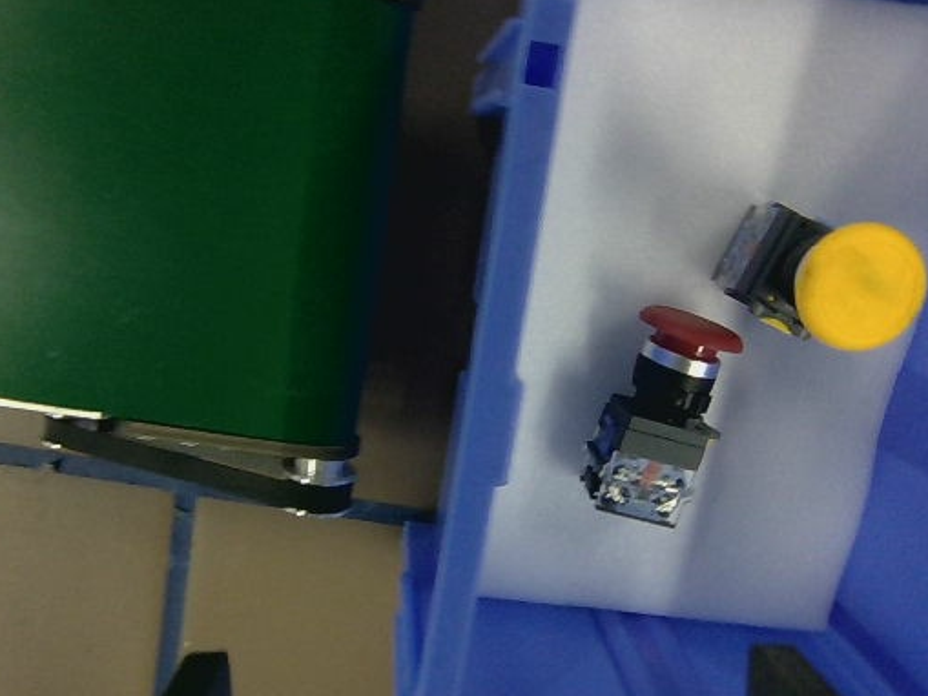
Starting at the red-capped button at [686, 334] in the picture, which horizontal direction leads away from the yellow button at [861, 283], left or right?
left
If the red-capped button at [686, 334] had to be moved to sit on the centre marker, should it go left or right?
left
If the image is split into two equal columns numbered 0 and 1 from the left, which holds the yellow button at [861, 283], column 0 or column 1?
column 1
